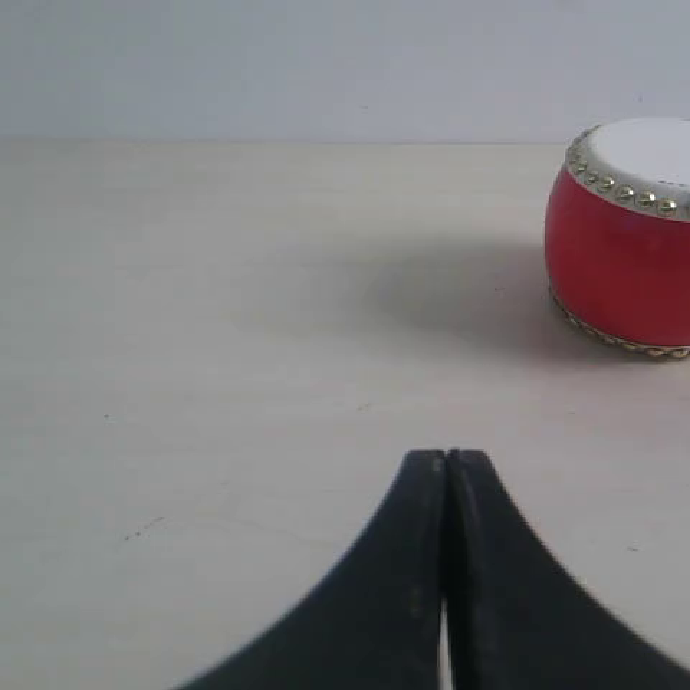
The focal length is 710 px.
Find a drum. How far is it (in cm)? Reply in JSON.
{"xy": [664, 237], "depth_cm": 35.6}
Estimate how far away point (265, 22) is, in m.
0.586
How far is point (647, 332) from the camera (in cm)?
39.6
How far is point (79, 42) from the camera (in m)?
0.594
